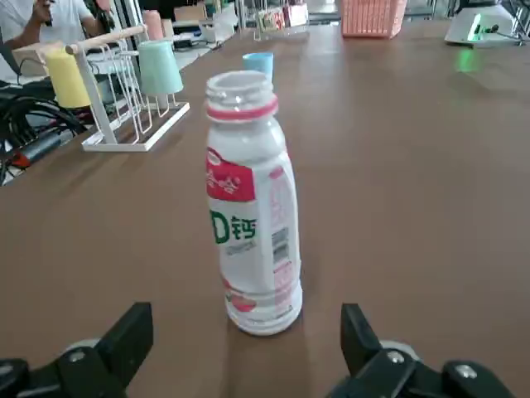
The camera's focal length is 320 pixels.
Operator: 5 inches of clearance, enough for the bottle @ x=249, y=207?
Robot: yep
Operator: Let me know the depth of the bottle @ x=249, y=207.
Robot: 7.7 inches
